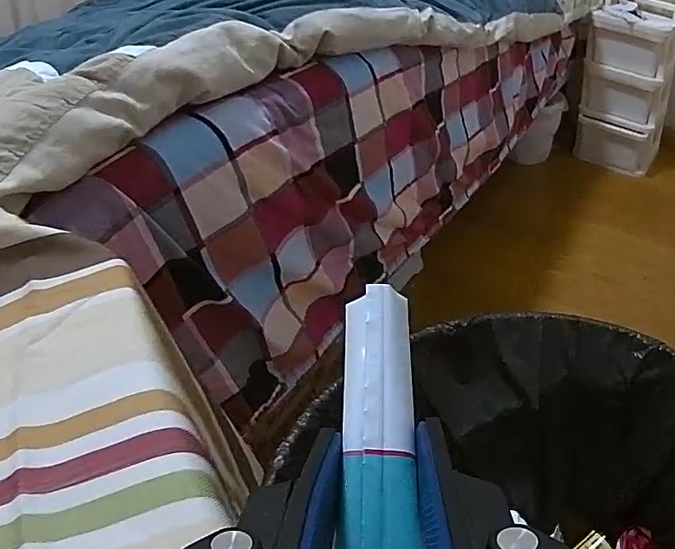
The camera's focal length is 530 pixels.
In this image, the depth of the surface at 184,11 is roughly 0.519 m.
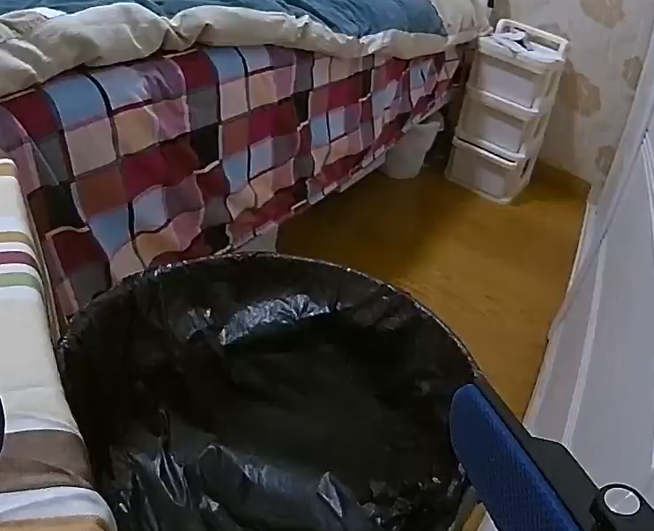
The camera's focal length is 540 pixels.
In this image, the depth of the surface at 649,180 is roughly 0.779 m.
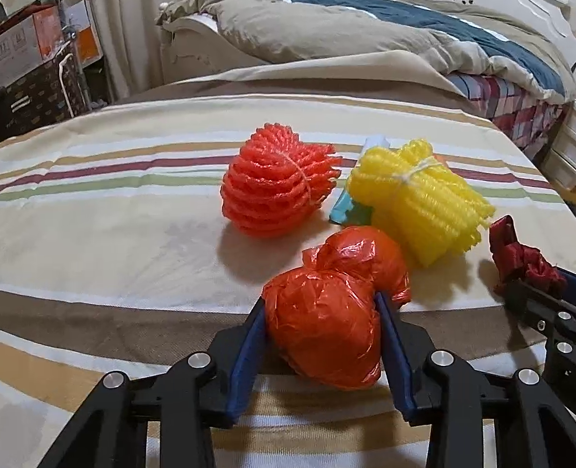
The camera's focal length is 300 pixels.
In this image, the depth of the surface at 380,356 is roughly 0.099 m.
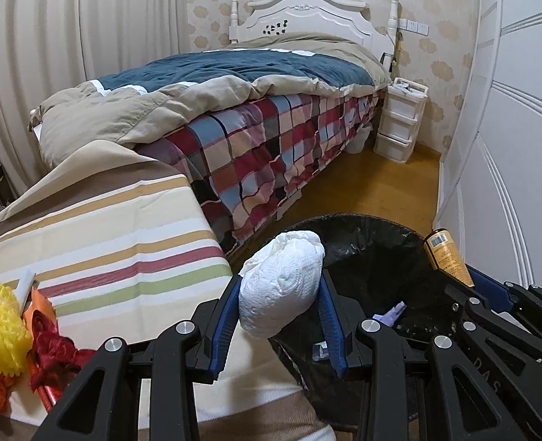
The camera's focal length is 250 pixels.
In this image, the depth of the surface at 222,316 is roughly 0.087 m.
